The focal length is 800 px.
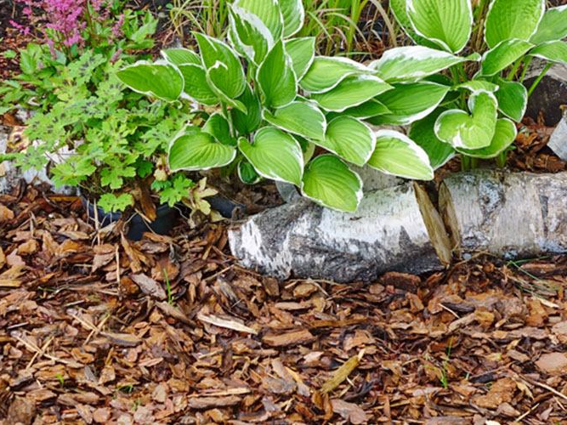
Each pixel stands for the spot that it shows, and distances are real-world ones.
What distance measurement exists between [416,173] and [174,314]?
959 mm

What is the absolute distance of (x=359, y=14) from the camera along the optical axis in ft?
11.2

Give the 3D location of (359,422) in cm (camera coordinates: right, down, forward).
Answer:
(22, 62, 237)

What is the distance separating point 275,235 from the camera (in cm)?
295

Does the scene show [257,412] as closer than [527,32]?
Yes

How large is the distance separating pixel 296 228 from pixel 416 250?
1.45 ft

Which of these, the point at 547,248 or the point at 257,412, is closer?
the point at 257,412

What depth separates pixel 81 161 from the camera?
2787mm

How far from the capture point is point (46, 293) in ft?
9.42

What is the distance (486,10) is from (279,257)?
1.57 m

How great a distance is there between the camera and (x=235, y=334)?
2.74 metres

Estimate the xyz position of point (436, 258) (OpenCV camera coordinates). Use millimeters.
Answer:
(559, 169, 2917)

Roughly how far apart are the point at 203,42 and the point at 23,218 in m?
1.07

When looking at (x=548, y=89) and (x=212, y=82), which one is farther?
(x=548, y=89)

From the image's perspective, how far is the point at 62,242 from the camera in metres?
3.10

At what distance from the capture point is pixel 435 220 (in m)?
2.99

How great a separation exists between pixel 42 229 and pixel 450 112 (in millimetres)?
1641

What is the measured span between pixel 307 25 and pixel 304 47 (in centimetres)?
66

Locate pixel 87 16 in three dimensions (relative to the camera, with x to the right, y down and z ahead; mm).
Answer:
(-807, -809, 3306)

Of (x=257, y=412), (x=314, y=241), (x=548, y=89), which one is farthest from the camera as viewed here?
(x=548, y=89)

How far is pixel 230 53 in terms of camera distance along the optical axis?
9.09 feet

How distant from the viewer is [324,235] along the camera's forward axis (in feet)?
9.52

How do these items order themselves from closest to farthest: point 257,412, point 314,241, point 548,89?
point 257,412 → point 314,241 → point 548,89
